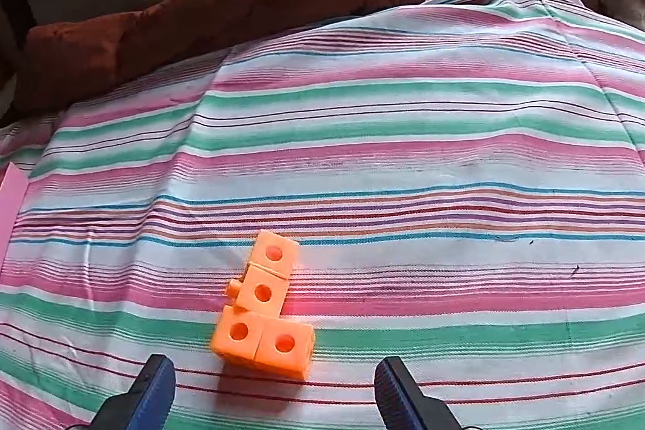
(1) How wide is the orange cube block at (273,251), for grasping purposes (centimetres)? Just the number.
Solution: 2.0
